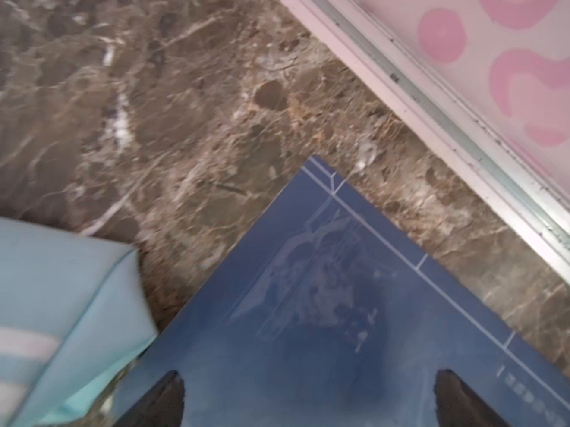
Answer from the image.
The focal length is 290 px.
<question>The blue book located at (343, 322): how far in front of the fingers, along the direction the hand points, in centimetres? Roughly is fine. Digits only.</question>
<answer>4</answer>
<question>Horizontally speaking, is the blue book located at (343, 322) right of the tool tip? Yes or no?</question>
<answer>yes</answer>
